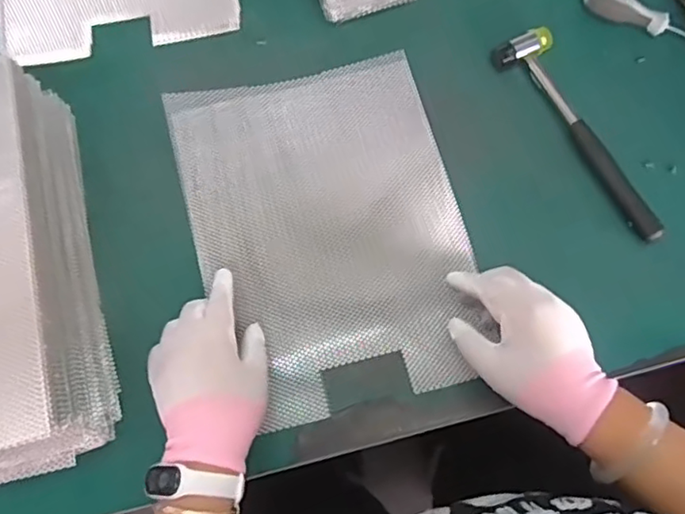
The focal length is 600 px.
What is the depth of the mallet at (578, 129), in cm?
59.7
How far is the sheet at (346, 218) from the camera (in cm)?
57.3
